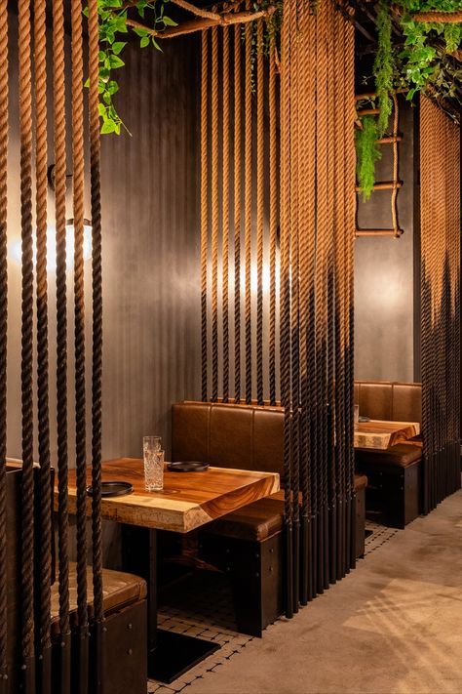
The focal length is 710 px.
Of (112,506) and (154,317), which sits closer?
(112,506)

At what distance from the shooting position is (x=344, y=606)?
3.52 meters

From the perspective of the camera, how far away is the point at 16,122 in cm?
320

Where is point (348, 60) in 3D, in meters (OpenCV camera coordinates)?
(0.67, -1.63, 4.06)

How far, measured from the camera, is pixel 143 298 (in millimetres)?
4008

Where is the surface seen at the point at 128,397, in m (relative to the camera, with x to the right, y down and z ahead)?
(-0.56, 0.28, 3.88)

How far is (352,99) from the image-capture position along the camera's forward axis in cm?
413

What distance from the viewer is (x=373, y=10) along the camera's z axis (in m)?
4.51

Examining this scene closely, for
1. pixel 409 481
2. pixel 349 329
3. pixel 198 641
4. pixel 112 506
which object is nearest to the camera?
pixel 112 506

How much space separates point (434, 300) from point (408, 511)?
68.4 inches

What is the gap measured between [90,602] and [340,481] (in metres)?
2.00

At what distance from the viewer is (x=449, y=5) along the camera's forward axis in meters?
3.95

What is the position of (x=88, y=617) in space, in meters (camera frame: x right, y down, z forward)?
(-0.43, 0.82, 2.16)

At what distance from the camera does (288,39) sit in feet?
11.7

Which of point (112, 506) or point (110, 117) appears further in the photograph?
point (110, 117)

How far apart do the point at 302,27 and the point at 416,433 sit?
2661mm

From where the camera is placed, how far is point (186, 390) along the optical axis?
14.4 feet

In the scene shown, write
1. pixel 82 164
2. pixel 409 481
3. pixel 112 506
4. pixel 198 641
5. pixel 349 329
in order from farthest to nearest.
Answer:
pixel 409 481 > pixel 349 329 > pixel 198 641 > pixel 112 506 > pixel 82 164

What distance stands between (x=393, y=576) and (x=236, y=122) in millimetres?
2825

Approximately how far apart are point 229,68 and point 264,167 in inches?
29.4

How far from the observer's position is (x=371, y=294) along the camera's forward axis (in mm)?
6555

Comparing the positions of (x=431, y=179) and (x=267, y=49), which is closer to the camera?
(x=267, y=49)

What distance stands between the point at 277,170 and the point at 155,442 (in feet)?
8.96
